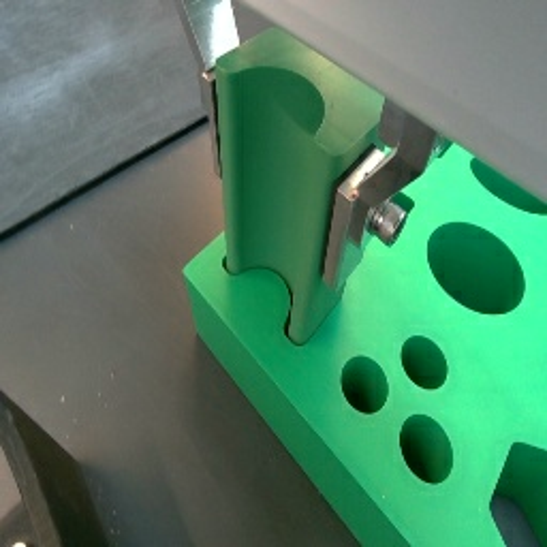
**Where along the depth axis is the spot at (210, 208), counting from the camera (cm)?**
28.6 cm

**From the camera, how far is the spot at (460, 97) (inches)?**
2.5 in

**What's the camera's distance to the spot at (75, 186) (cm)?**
29.0 cm

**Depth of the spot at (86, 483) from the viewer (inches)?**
7.1 in

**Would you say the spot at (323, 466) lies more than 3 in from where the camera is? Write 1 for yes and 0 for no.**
1

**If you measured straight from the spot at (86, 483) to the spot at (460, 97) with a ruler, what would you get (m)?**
0.212 m

